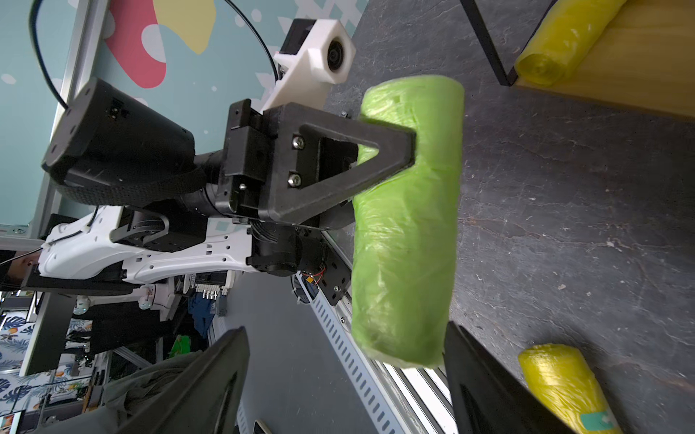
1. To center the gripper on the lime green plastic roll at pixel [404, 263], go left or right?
Right.
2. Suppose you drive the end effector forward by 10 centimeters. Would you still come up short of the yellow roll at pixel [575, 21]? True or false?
True.
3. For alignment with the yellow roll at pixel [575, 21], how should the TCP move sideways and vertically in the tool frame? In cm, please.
Right 21.9 centimeters / up 13.4 centimeters.
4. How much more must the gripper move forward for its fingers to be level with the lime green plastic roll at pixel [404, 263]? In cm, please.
2.7 centimeters.
